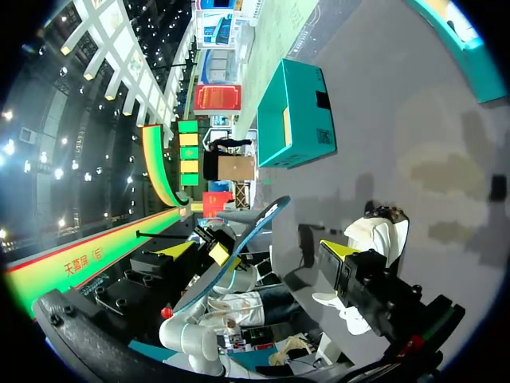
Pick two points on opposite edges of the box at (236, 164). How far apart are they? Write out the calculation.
Real size ~ 71.6 cm
Endpoints: (236, 156), (236, 179)
Size in pixels = 179 - 156 = 23 px
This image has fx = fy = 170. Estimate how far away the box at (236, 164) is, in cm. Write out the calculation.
Distance = focal length * real size / size in pixels = 170 * 71.6 / 23 = 529.2 cm
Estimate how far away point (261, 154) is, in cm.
75.8
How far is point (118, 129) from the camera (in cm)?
441.6
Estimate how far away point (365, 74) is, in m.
0.275
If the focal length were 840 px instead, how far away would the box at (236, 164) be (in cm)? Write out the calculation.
Distance = focal length * real size / size in pixels = 840 * 71.6 / 23 = 2615.0 cm
